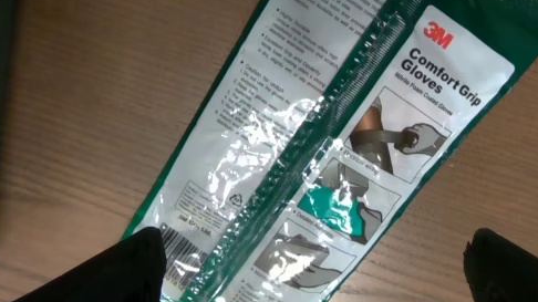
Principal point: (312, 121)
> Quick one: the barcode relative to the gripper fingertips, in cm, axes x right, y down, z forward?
(-7.9, 5.1, 12.9)
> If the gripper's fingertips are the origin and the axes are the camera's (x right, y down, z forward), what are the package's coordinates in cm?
(5.1, -8.9, 8.4)
